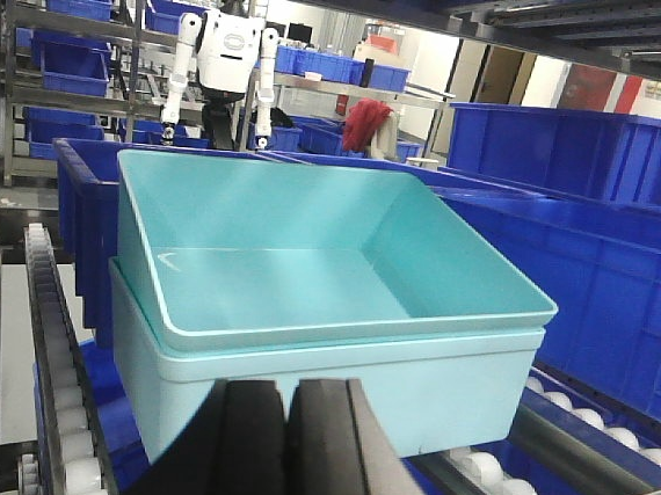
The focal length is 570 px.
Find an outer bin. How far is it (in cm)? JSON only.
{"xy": [239, 255], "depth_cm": 56.7}
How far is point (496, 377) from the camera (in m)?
0.445
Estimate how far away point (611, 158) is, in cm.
99.5
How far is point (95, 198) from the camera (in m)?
0.509
